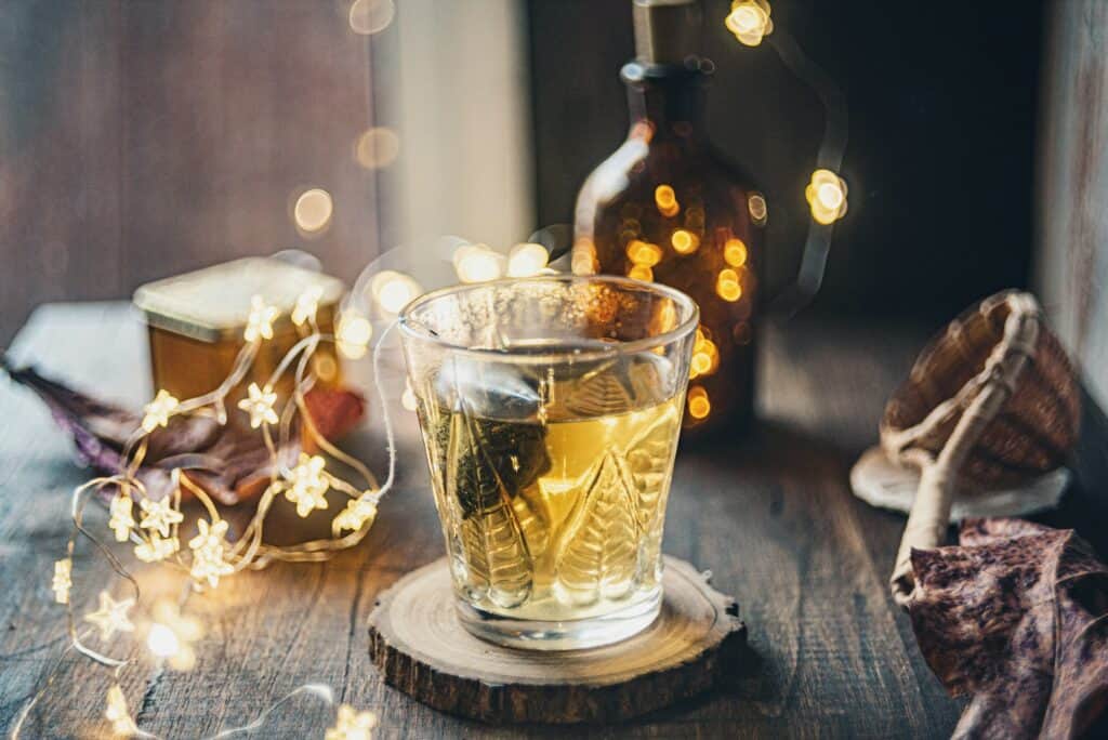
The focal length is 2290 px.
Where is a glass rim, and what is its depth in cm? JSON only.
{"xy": [554, 356], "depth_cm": 61.1}
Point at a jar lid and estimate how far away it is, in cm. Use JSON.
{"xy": [228, 294], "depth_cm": 80.6}
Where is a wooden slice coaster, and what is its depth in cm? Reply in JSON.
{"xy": [555, 676], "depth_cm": 63.1}
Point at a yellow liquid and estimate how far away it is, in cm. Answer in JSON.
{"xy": [554, 507], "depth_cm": 63.6}
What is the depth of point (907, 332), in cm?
91.7
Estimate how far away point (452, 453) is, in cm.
64.2
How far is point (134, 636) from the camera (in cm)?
68.1
